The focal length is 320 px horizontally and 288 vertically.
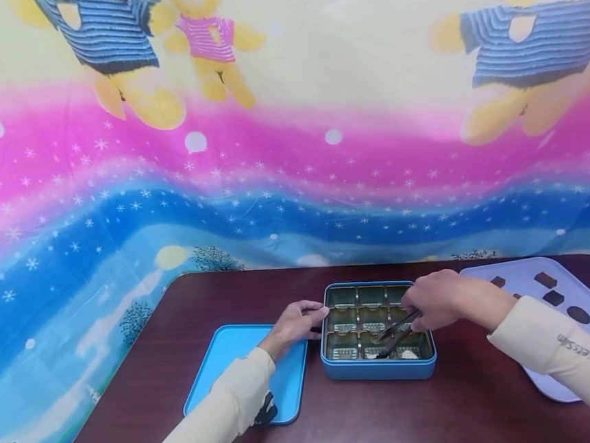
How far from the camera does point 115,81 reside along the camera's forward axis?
505 mm

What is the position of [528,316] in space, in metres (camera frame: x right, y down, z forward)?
(0.234, 0.107, 0.303)

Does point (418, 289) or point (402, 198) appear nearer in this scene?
point (418, 289)

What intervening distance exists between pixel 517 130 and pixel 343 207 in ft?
1.012

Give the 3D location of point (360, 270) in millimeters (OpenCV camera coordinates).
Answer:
(163, 137, 788)

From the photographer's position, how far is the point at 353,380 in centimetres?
52.9

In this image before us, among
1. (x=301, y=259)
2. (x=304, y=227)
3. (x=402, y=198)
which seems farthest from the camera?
(x=301, y=259)

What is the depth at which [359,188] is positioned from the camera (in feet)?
1.849

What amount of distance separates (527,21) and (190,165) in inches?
21.54

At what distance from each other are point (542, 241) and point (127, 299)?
0.888 m

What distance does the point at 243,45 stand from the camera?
44.5cm

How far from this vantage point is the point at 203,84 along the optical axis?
537 mm

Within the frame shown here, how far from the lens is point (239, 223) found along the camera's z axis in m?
0.681

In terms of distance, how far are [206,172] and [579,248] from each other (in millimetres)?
819

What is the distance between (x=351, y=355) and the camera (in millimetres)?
563

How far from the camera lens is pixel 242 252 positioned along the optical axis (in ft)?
2.470

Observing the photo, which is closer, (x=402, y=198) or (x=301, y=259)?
(x=402, y=198)

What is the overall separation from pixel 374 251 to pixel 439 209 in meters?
0.185

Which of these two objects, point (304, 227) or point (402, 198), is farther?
point (304, 227)

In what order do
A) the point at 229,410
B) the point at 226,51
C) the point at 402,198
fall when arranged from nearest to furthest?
the point at 229,410 < the point at 226,51 < the point at 402,198

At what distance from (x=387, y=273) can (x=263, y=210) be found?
35.2cm

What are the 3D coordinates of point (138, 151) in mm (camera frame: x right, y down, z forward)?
(-288, -144, 628)

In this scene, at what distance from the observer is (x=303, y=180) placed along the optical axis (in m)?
0.587
